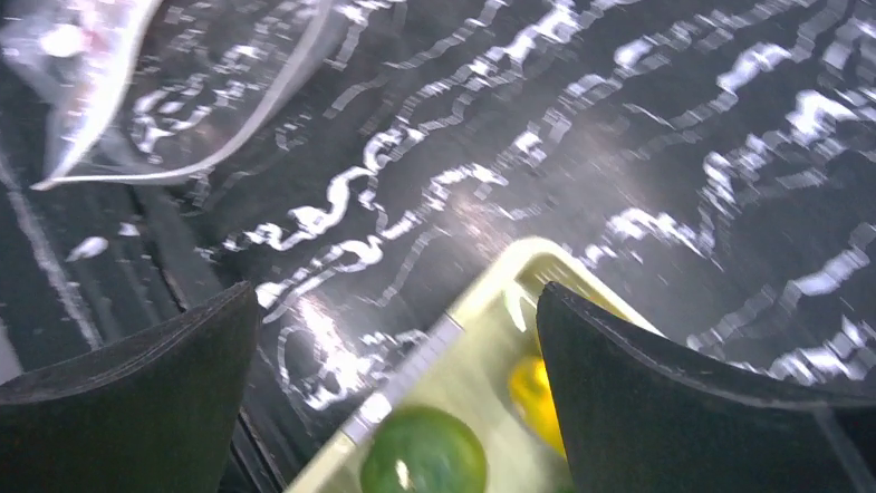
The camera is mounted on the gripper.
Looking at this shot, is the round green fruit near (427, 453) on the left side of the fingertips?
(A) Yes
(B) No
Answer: B
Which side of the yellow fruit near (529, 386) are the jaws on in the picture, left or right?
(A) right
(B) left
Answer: B
